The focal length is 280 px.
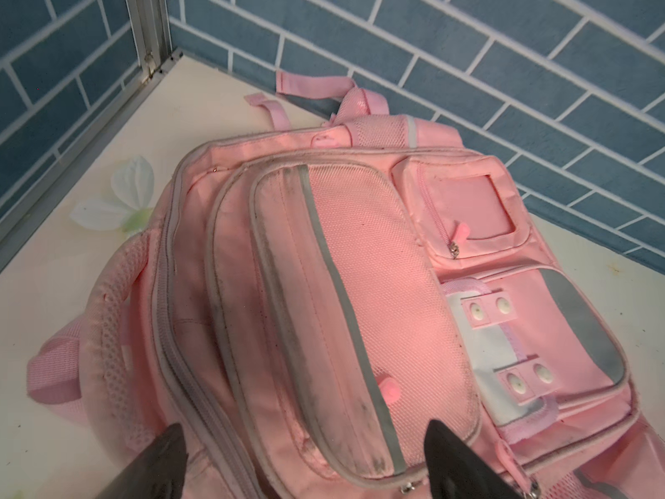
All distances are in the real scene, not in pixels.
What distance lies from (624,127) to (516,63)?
152 mm

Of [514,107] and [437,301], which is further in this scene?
[514,107]

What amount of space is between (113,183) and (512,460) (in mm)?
375

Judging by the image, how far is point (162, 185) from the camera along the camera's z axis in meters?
0.255

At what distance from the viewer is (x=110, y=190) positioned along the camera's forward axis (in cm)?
23.4

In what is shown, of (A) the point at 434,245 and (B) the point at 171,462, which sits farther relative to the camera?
(A) the point at 434,245

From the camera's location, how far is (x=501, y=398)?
215 millimetres

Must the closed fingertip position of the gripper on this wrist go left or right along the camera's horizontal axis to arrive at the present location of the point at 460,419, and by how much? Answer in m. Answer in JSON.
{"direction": "right", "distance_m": 0.097}

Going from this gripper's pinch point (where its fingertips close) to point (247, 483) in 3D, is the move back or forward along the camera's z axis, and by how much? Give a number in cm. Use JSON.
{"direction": "forward", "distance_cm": 4.4}

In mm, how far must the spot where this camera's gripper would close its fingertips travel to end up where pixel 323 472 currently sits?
88

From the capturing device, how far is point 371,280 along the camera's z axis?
0.217 meters

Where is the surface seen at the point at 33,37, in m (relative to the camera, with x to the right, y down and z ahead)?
(-0.274, -0.183, 0.242)

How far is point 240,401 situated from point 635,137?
0.507 meters

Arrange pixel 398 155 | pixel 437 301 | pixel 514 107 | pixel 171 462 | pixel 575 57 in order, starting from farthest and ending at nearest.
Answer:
1. pixel 514 107
2. pixel 575 57
3. pixel 398 155
4. pixel 437 301
5. pixel 171 462

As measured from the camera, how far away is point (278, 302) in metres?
0.177

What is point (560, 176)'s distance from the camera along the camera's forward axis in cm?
43.4

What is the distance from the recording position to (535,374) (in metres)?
0.242

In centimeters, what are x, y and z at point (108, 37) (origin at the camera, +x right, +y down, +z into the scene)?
(-26.3, -23.2, 31.8)

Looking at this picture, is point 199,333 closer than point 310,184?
Yes

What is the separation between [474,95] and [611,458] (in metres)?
0.356

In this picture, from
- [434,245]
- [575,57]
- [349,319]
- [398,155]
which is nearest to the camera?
[349,319]

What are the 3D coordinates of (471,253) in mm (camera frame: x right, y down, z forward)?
(135, 6, 293)

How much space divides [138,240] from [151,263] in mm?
18

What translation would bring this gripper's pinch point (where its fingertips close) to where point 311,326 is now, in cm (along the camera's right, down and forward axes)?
(-0.4, -1.1, 8.7)

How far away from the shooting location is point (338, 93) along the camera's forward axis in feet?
1.260

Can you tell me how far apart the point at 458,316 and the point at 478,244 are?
92mm

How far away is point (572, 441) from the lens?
22.0cm
